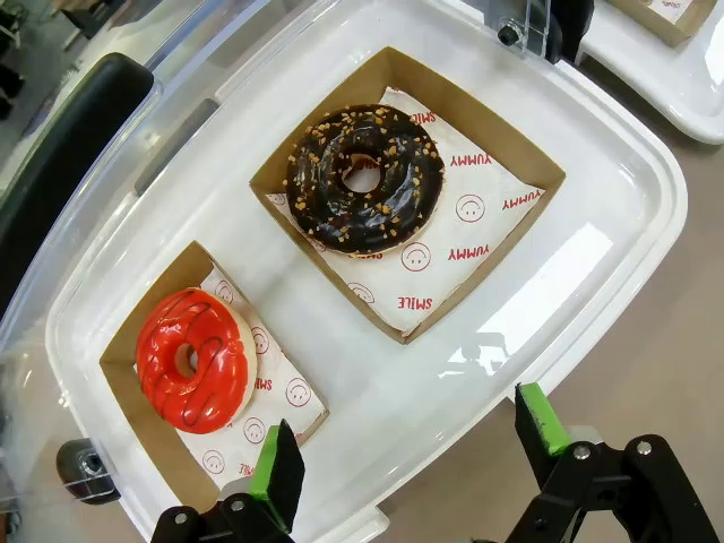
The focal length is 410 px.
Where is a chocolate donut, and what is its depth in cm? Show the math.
Location: (355, 223)
Edges: (291, 211), (434, 147)
Apparent size = √((434 - 291)² + (211 - 147)²) = 157 px
Real size ≈ 9.5 cm
Distance from the camera = focal length · real size / apparent size = 410 · 9.5 / 157 = 24.8 cm
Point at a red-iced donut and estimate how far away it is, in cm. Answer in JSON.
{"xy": [199, 402], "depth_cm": 23.0}
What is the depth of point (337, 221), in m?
0.237
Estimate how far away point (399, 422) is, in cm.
23.3
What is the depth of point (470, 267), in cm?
24.0
